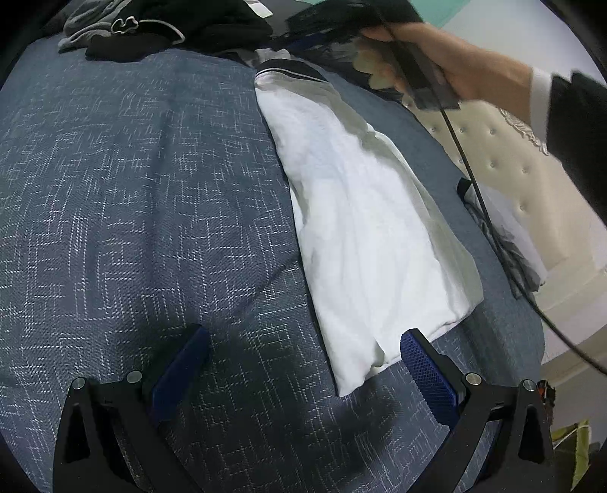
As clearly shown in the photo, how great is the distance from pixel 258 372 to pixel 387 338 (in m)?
0.085

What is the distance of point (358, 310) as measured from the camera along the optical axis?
13.6cm

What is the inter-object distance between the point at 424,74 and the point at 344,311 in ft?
0.729

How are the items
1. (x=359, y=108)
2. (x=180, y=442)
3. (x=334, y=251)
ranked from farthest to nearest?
1. (x=359, y=108)
2. (x=334, y=251)
3. (x=180, y=442)

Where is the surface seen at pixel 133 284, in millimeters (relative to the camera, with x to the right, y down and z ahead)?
(-79, 12, 86)

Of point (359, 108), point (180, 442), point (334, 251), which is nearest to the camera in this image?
point (180, 442)

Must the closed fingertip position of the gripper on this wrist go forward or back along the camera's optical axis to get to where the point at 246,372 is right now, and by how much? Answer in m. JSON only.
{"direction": "back", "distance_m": 0.029}

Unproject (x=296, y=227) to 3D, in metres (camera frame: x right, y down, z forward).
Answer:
(-0.006, -0.021, 0.156)

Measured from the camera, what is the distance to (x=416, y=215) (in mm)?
209

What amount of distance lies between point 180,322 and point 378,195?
175 millimetres

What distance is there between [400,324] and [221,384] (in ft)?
0.401

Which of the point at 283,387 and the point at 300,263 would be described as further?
the point at 300,263

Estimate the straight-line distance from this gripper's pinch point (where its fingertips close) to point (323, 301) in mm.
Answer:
15

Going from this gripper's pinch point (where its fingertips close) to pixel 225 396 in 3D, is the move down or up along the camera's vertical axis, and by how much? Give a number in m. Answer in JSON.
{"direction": "down", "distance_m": 0.029}

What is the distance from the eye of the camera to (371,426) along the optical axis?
0.379 feet

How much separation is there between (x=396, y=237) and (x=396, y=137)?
0.465 meters

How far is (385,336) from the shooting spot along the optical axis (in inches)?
5.57

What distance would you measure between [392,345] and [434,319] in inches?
2.28

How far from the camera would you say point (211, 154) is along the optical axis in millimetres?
151

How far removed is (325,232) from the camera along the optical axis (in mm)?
147

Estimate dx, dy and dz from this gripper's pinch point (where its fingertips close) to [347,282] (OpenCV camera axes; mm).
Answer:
(26, -20, 10)

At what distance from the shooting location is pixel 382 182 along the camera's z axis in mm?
200

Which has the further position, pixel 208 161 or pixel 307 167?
pixel 307 167

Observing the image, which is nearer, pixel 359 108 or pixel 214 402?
pixel 214 402

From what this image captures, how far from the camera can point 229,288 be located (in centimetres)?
11.6

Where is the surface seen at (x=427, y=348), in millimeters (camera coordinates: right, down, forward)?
(53, 39, 86)

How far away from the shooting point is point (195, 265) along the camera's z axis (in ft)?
0.360
